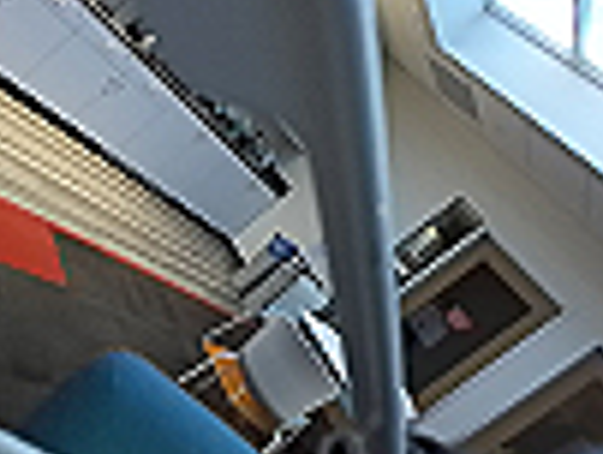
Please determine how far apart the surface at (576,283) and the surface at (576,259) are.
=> 0.23 m
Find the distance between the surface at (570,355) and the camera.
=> 4.77 m
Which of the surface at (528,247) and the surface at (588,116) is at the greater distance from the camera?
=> The surface at (528,247)
